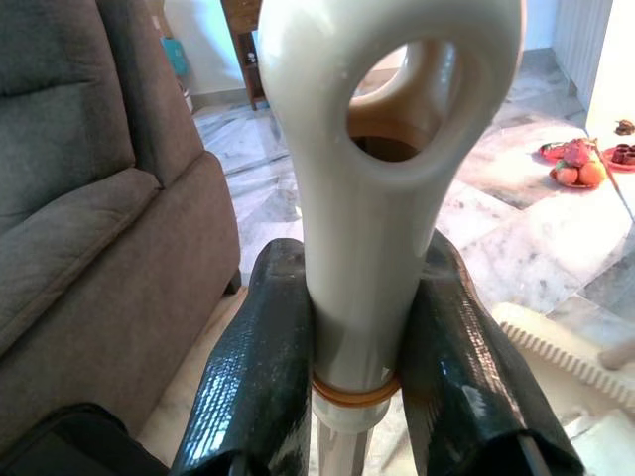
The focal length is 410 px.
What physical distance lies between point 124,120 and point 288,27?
2.957 ft

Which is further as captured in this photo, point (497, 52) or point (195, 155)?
point (195, 155)

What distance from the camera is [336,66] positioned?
70 mm

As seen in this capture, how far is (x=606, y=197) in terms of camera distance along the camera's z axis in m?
1.28

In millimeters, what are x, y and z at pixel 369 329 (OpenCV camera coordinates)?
(9, 17, 75)

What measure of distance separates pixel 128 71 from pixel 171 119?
124 millimetres

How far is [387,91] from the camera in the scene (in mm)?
77

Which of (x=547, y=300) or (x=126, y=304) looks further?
(x=547, y=300)

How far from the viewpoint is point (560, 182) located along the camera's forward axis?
1.38 metres

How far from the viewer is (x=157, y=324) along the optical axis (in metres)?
0.86

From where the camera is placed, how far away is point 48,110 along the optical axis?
800 millimetres

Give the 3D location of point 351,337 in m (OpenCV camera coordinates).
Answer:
(0.006, 0.019, 0.076)

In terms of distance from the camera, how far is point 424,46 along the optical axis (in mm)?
77

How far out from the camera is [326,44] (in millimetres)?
67

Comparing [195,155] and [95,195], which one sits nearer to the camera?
[95,195]

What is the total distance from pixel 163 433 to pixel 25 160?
0.67 m

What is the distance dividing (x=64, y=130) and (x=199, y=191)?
0.30 metres

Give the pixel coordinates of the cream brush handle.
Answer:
(372, 198)
